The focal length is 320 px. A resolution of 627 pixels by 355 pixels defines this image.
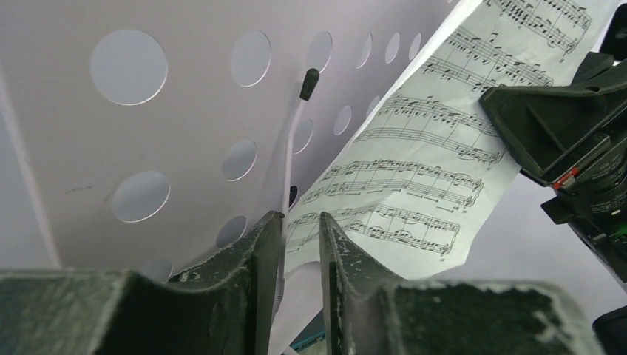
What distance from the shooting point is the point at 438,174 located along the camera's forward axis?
24.2 centimetres

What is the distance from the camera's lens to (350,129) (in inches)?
8.65

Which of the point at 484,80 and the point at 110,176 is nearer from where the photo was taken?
the point at 110,176

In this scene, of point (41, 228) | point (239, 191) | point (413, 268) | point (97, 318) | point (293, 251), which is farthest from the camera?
point (413, 268)

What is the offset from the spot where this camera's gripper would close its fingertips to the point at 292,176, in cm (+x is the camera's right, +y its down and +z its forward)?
(-0.6, -1.9, 3.8)

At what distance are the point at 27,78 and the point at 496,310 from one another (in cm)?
9.8

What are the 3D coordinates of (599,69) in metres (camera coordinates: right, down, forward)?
(0.213, -0.081, 0.234)

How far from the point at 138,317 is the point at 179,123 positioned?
8.6cm

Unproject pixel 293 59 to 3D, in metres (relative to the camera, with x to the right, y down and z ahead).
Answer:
(-0.008, -0.052, 0.137)

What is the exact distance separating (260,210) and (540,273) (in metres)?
0.852

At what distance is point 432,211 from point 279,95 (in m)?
0.174

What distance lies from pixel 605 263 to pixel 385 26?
338 mm

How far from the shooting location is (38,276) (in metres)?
0.034

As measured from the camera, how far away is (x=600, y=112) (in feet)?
0.741

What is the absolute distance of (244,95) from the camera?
4.91 inches

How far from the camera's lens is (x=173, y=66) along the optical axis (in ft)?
0.314

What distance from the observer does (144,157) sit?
0.103 metres

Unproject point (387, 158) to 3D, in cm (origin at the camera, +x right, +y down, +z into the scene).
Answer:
(5.5, -1.5, 23.2)

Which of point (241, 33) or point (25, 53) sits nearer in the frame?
point (25, 53)

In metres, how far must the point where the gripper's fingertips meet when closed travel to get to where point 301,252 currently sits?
0.101

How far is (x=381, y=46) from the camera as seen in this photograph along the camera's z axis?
0.642 ft

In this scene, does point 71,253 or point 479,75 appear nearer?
point 71,253

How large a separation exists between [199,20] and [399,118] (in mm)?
151

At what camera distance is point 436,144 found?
0.228 m

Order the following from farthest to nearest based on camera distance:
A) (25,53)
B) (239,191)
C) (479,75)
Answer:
(479,75), (239,191), (25,53)

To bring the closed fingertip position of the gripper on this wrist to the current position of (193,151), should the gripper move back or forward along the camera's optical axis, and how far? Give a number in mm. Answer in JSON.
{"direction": "back", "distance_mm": 31}

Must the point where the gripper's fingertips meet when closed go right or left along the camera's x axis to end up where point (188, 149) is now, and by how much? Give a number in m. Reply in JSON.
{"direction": "left", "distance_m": 0.039}
